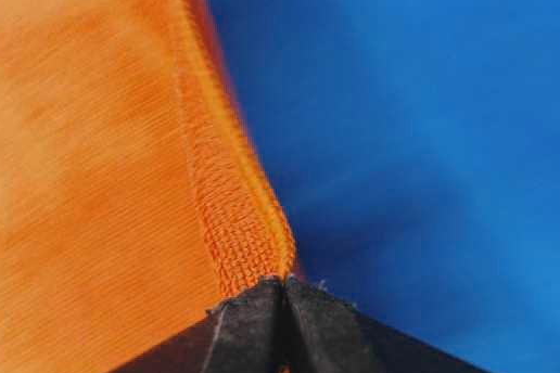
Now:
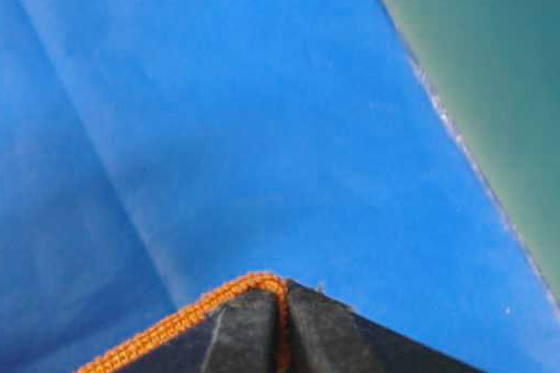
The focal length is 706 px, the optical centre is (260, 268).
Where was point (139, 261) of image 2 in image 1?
[450, 94]
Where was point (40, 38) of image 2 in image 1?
out of view
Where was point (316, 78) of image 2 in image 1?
out of view
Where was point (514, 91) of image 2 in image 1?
out of view
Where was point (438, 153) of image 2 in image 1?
out of view
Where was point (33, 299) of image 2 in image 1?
[322, 140]
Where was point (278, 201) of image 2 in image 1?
out of view
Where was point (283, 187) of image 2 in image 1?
out of view
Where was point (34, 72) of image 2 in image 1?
out of view
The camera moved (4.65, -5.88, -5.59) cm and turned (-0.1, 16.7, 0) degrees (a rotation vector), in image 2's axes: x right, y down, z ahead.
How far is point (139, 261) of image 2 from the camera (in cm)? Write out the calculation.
In image 1: (450, 94)
Lens distortion: small
Without the rotation = (450, 94) rotated by (0.1, -16.7, 0) degrees = (240, 99)
Shift in y = 99 - 261 = -162 px
Pixels from centre = 99 - 268 = -169 px
Depth = (focal length * move down - pixels from centre * move ahead) / shift = (706 * (-5.88) - (-169) * (-5.59)) / (-162) = (-4151.28 - 944.71) / (-162) = -5095.99 / (-162) = 31.5 cm
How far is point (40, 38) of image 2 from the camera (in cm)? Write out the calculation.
In image 1: out of view, so can't triangulate
Depth by eye: about 33.3 cm
